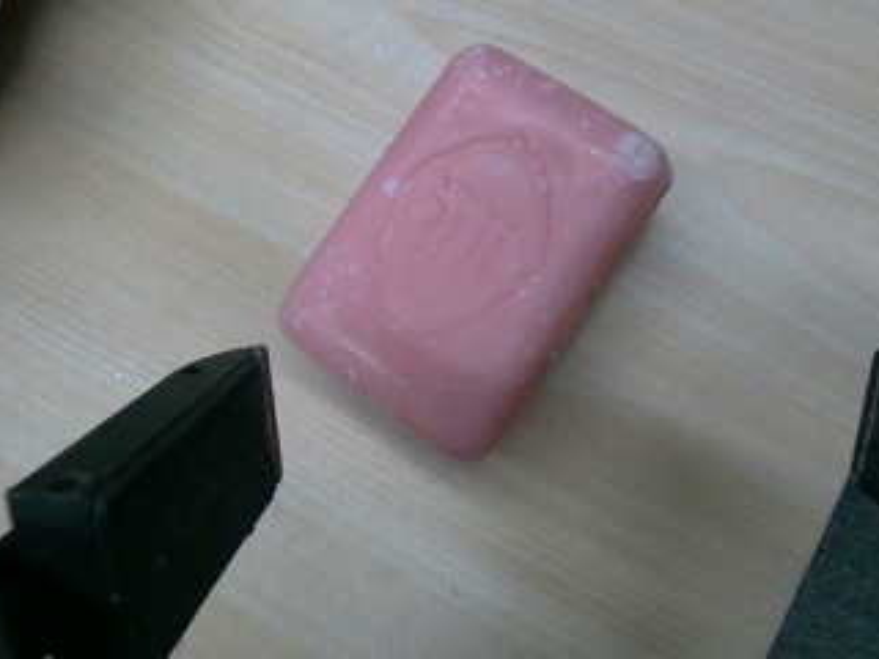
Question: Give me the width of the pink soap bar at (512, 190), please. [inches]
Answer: approximately 2.0 in

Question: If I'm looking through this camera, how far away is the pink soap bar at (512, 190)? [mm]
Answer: approximately 115 mm

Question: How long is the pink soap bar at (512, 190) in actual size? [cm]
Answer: approximately 7.1 cm

